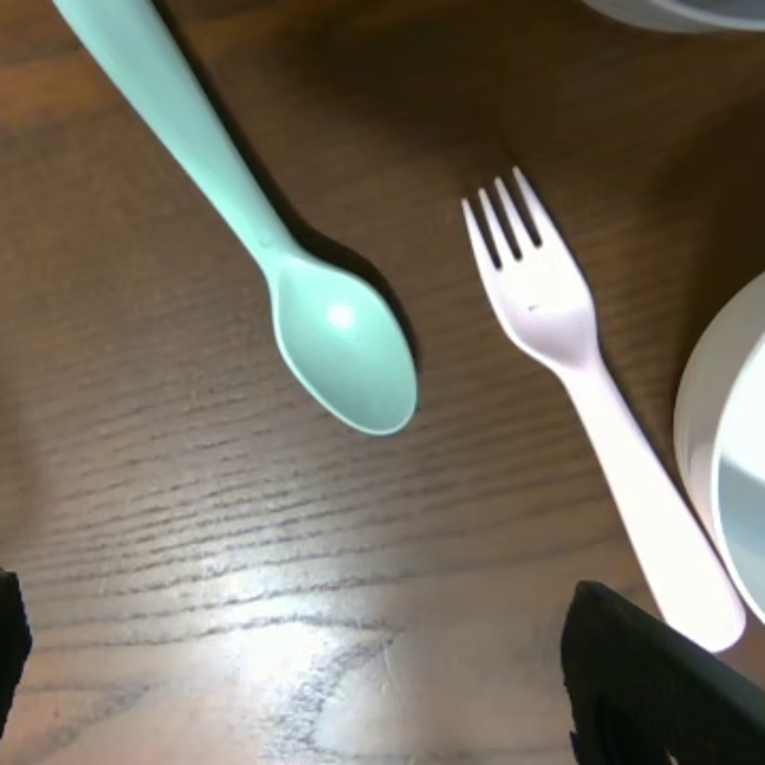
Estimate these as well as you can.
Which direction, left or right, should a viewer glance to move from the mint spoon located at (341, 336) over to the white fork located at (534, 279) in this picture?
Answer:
Right
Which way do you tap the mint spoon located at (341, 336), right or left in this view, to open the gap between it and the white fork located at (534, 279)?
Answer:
Left
